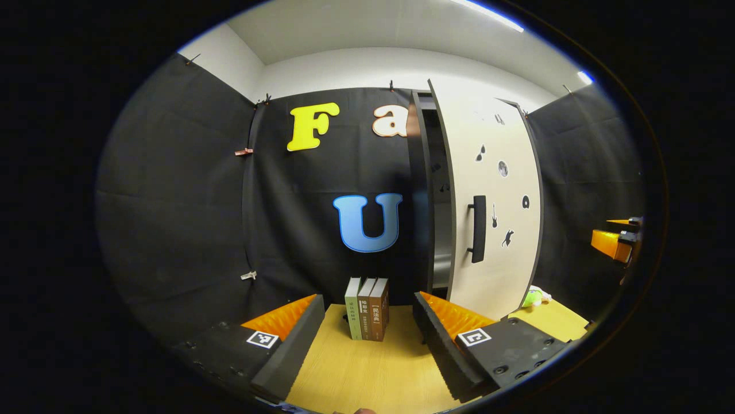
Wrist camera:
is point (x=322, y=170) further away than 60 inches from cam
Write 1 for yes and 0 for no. 0
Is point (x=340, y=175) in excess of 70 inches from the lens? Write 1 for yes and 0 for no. 0
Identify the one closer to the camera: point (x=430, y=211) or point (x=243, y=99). point (x=430, y=211)
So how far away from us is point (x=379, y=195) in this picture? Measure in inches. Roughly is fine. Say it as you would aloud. thirty-five inches
